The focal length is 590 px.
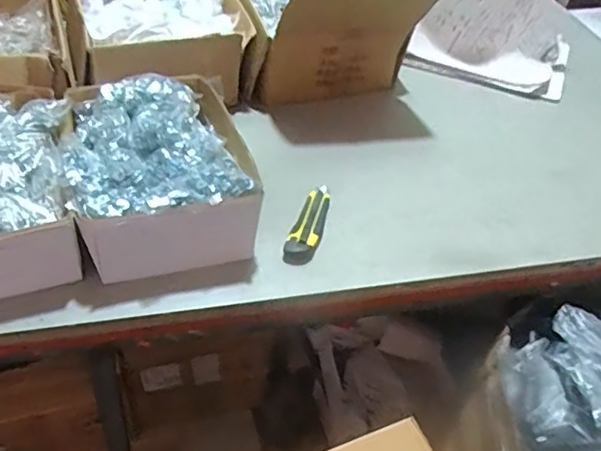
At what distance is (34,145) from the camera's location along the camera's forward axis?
72.6 centimetres

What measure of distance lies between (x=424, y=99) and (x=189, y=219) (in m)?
0.585

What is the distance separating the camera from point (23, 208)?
66.4 cm

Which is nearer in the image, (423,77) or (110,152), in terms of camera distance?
(110,152)

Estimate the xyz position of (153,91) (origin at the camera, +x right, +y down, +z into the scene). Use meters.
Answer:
(-0.202, -0.179, 0.802)

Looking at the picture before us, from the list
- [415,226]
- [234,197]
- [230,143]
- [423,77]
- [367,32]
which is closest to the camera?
[234,197]

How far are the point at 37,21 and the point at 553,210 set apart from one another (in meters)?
0.891

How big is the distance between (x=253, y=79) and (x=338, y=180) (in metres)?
0.229

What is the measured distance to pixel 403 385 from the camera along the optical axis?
112.6cm

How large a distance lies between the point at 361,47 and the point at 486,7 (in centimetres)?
27.5

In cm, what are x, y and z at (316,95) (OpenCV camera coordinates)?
(1.9, -21.8, 106.0)

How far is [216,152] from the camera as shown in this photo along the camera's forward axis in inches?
31.66

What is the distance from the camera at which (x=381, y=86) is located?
1.090 m

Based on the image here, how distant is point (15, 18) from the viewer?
3.383ft

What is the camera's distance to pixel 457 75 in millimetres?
1196

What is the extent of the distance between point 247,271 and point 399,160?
1.212 ft

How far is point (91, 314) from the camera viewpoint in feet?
2.193

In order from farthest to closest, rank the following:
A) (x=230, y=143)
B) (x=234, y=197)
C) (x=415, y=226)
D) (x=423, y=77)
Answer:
(x=423, y=77) → (x=415, y=226) → (x=230, y=143) → (x=234, y=197)

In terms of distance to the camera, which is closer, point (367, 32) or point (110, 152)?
point (110, 152)

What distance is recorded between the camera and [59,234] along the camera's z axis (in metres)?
0.635

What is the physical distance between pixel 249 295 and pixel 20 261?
0.278 metres

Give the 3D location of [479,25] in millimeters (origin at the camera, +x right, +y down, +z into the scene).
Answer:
(309, -349, 1169)
